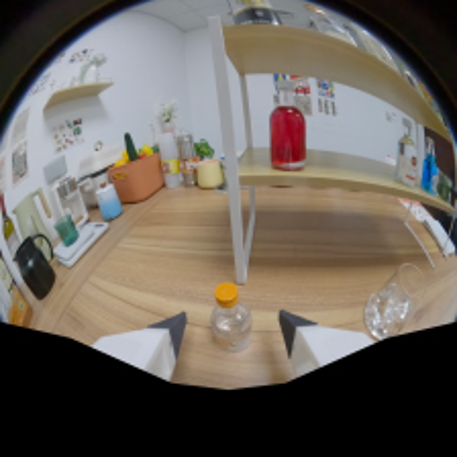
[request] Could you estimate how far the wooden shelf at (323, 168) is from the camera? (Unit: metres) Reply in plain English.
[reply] It's 0.175 metres away.
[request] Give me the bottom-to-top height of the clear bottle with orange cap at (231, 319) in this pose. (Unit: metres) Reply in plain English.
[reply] I'd say 0.098 metres.
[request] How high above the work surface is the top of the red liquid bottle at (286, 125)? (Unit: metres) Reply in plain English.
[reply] It reaches 0.250 metres.
